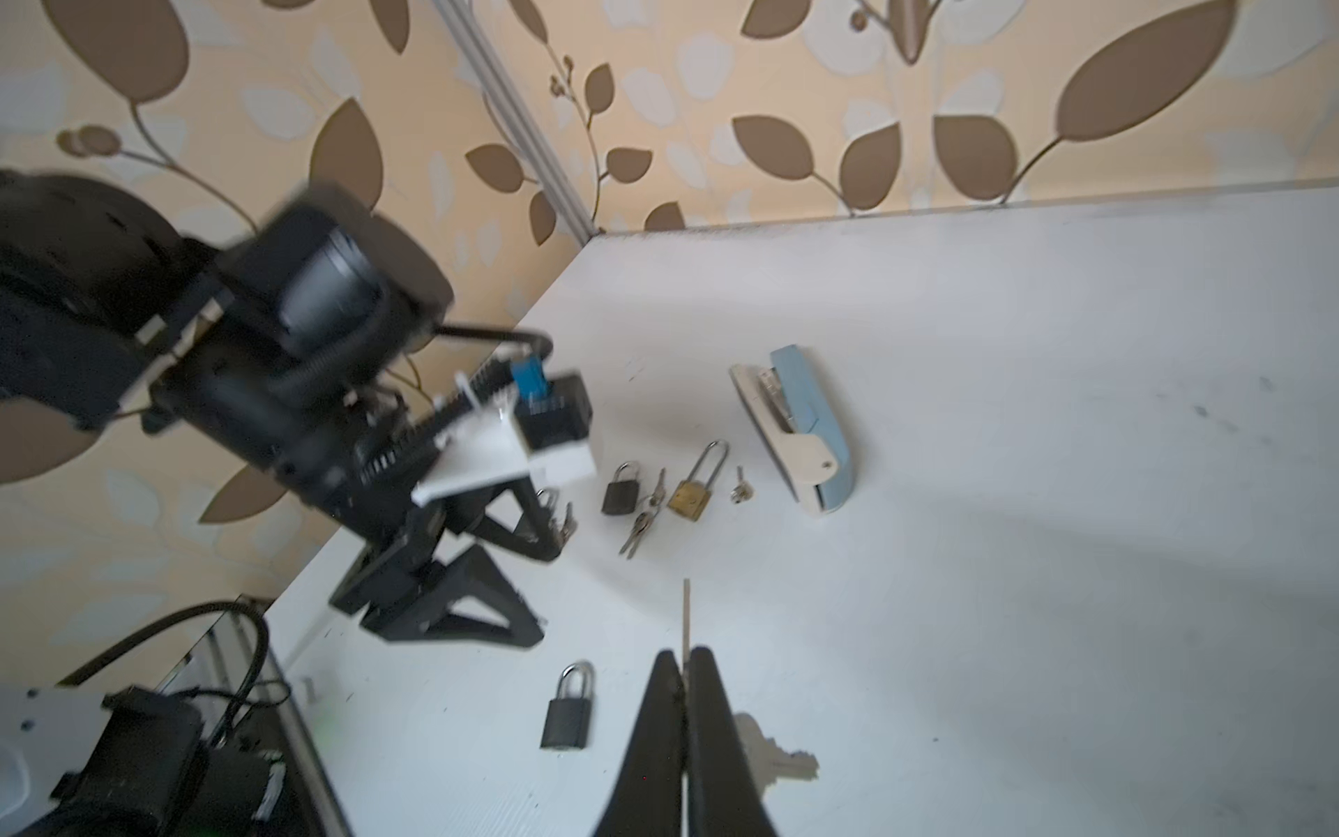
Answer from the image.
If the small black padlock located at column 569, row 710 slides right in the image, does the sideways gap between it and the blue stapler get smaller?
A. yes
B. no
A.
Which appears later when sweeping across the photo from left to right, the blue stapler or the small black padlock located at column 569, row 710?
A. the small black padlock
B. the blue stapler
B.
